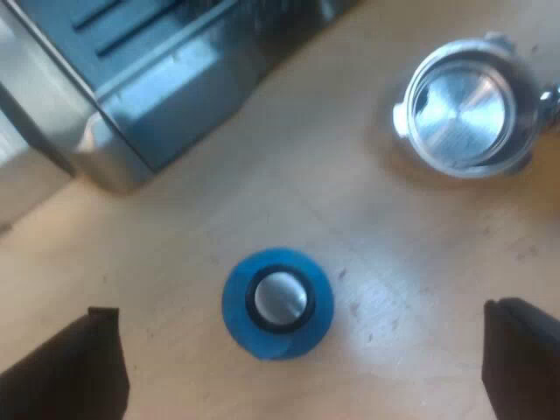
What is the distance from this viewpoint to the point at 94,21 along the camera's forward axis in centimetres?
21.0

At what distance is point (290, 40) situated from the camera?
24.6 cm

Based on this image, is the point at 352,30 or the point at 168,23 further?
the point at 352,30

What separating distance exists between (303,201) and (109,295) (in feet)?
0.327

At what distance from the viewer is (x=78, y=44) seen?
20.8 cm

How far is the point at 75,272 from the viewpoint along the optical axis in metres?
0.245

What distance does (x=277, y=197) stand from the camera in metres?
0.257

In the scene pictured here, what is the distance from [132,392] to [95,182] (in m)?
0.095

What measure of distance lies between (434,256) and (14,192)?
0.189 m

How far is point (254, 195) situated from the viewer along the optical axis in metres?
0.256

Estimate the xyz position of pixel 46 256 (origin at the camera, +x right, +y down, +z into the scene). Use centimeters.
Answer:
(-11.0, 1.5, 24.6)

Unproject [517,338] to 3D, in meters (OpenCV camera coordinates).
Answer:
(0.045, 0.022, 0.104)

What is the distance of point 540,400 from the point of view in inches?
3.83

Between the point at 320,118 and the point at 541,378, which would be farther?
the point at 320,118

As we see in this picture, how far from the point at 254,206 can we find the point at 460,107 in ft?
0.351

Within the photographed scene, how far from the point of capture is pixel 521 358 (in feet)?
0.337

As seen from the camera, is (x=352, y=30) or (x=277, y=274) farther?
(x=352, y=30)
